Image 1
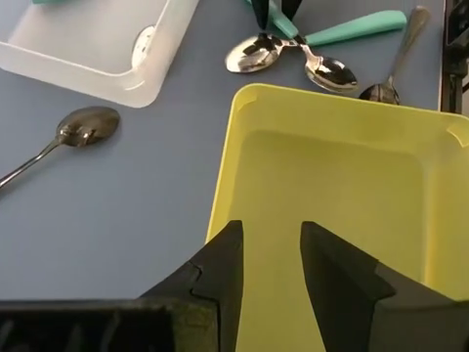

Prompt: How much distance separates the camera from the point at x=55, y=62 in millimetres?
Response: Around 262 mm.

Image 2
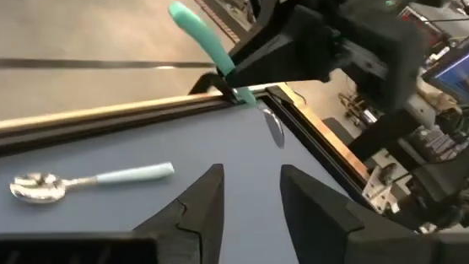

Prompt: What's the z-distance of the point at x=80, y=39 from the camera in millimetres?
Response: Around 1736 mm.

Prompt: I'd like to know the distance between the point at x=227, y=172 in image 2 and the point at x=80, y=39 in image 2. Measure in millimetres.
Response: Around 1795 mm.

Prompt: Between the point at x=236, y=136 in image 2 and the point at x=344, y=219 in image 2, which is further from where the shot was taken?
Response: The point at x=236, y=136 in image 2.

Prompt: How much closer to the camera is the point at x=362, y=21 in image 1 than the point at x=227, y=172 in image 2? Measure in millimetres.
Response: 75 mm.

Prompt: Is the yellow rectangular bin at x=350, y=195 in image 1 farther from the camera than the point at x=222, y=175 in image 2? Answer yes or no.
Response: Yes.

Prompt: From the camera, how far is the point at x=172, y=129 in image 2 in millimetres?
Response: Around 391 mm.

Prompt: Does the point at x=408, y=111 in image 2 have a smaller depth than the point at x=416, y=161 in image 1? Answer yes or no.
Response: No.

